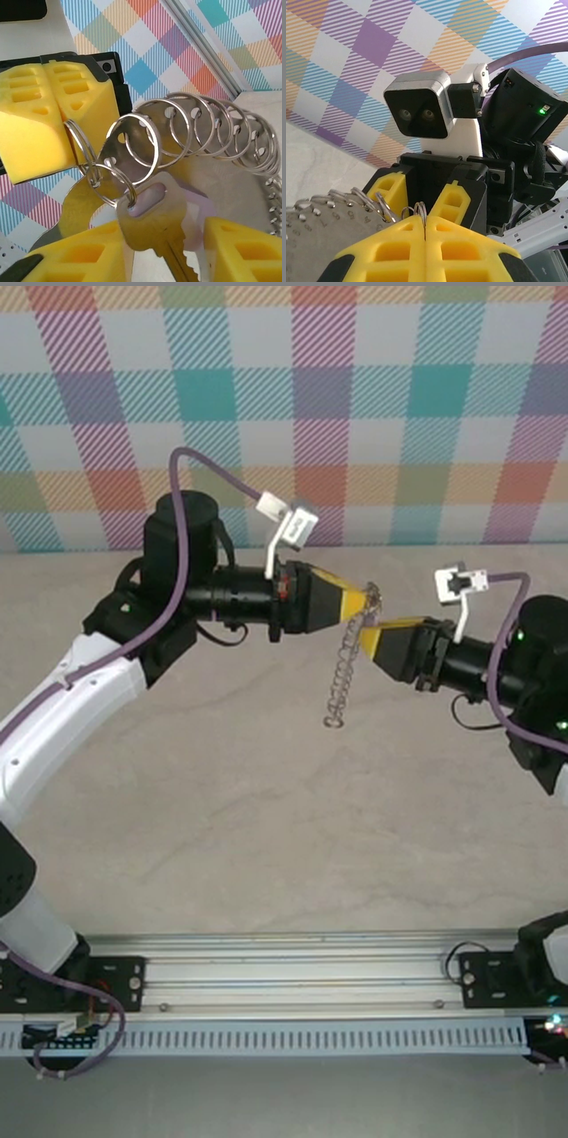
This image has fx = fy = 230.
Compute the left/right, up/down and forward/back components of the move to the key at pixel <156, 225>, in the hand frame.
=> left by 0.2 in, up by 0.5 in, back by 0.4 in
